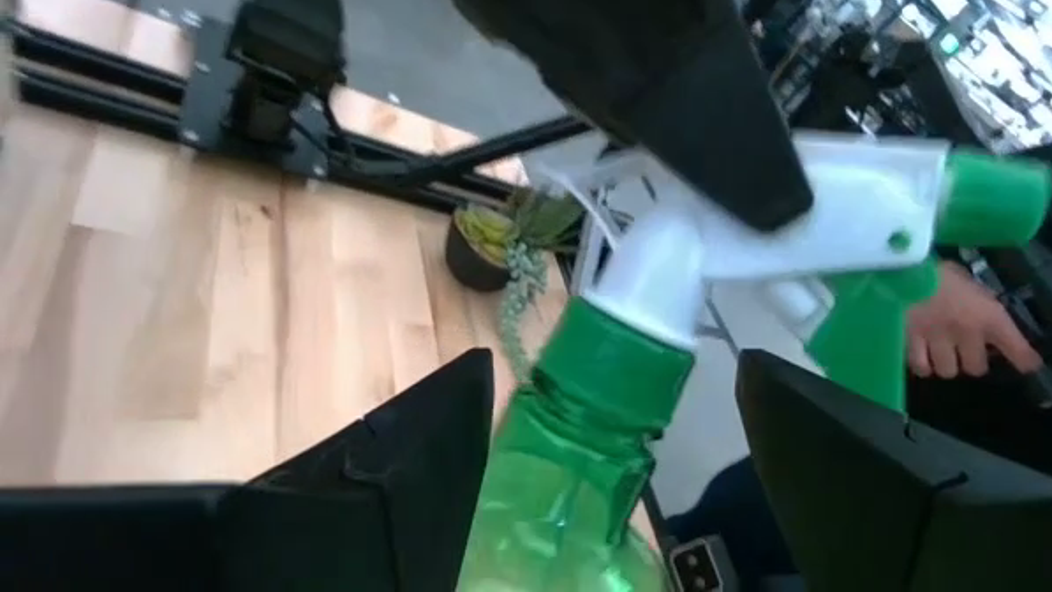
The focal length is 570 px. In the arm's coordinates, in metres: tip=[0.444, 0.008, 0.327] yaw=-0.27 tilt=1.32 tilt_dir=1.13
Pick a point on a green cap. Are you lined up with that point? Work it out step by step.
Green cap: pixel (1000, 187)
Where the gripper would land, going straight down: (621, 379)
Error right in the image ≈ 0.033 m
Error up in the image ≈ 0.008 m
Image right, in the arm's axes = (cos(yaw), sin(yaw)) = (cos(-0.27), sin(-0.27)) = (0.964, -0.267)
Image up, in the arm's axes = (-sin(yaw), cos(yaw)) = (0.267, 0.964)
Move = error right × image right + error up × image up = 0.033 × (0.964, -0.267) + 0.008 × (0.267, 0.964) = (0.034, -0.001) m
Target = tip + move = (0.444, 0.008) + (0.034, -0.001) = (0.478, 0.007) m
Distance to move = √(0.034² + (-0.001)²) = 0.034 m
Lined up (within 0.02 m)? 0.034 ≥ 0.02, so no
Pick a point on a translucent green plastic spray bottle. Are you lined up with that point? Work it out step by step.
Translucent green plastic spray bottle: pixel (839, 272)
Where the gripper would land, going straight down: (621, 379)
Error right in the image ≈ 0.024 m
Error up in the image ≈ 0.009 m
Image right, in the arm's axes = (cos(yaw), sin(yaw)) = (cos(-0.27), sin(-0.27)) = (0.964, -0.267)
Image up, in the arm's axes = (-sin(yaw), cos(yaw)) = (0.267, 0.964)
Move = error right × image right + error up × image up = 0.024 × (0.964, -0.267) + 0.009 × (0.267, 0.964) = (0.026, 0.002) m
Target = tip + move = (0.444, 0.008) + (0.026, 0.002) = (0.470, 0.010) m
Distance to move = √(0.026² + 0.002²) = 0.026 m
Lined up (within 0.02 m)? 0.026 ≥ 0.02, so no
